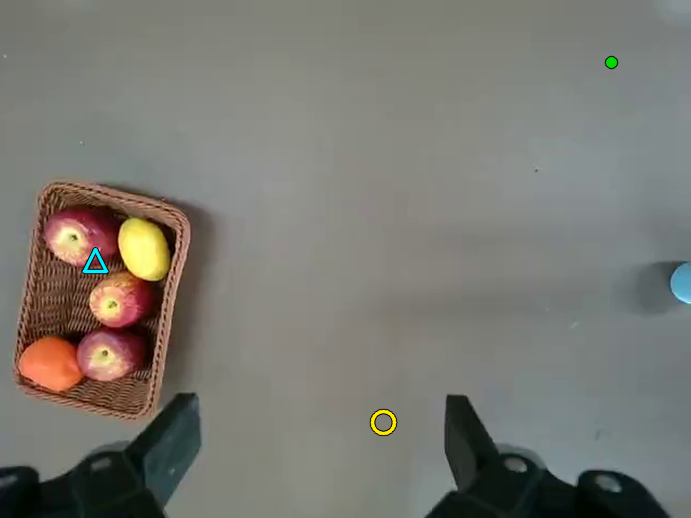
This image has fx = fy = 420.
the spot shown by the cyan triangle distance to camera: 54.8 cm
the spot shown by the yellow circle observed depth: 61.8 cm
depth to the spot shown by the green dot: 55.0 cm
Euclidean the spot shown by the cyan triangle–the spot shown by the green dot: 73.1 cm
